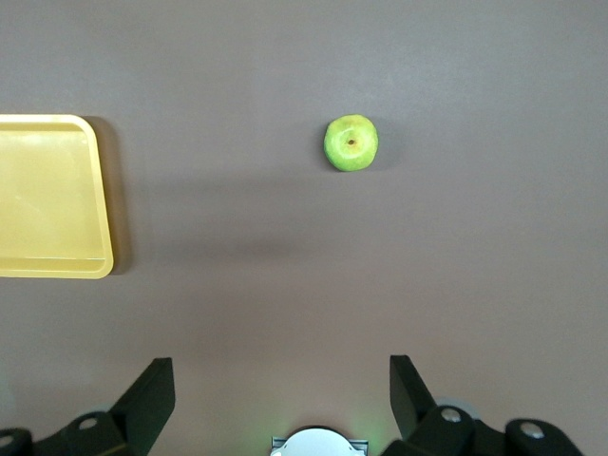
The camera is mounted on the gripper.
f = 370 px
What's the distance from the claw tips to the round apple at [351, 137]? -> Around 38 cm
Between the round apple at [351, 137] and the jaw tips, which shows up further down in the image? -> The jaw tips
